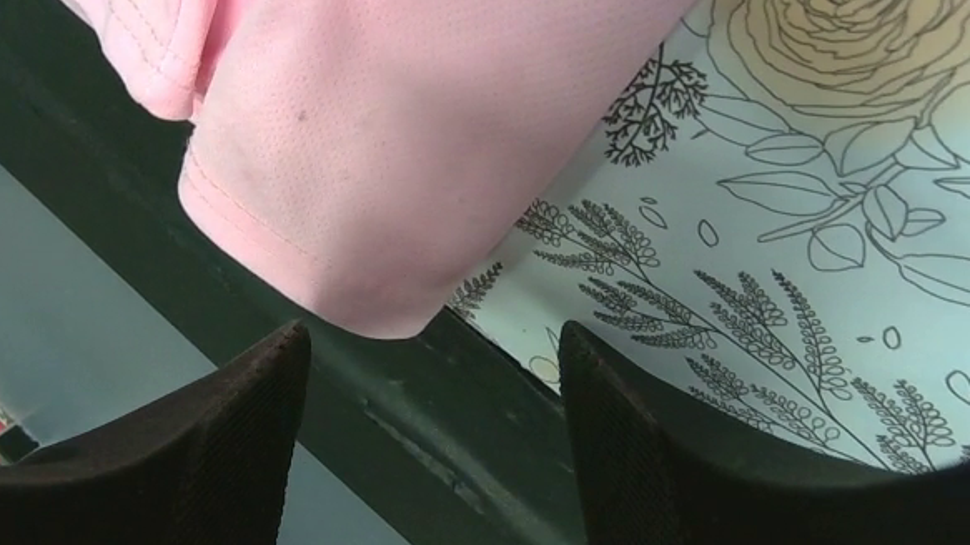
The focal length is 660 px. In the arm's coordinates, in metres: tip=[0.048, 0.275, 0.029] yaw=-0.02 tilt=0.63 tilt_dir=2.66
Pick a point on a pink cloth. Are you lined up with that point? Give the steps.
Pink cloth: at (391, 34)
Where the gripper would land if lowered straight down: (473, 295)
Error right in the image: about -0.010 m
Error up in the image: about 0.066 m
Image right, in the arm's axes = (cos(yaw), sin(yaw)) = (cos(-0.02), sin(-0.02)) = (1.000, -0.020)
Image up, in the arm's axes = (-sin(yaw), cos(yaw)) = (0.020, 1.000)
Move = error right * image right + error up * image up = -0.010 * (1.000, -0.020) + 0.066 * (0.020, 1.000) = (-0.009, 0.066) m
New position = tip + move = (0.048, 0.275) + (-0.009, 0.066) = (0.039, 0.341) m
Distance to move = sqrt((-0.009)^2 + 0.066^2) = 0.067 m
Lined up (within 0.02 m)? 0.067 >= 0.02, so no
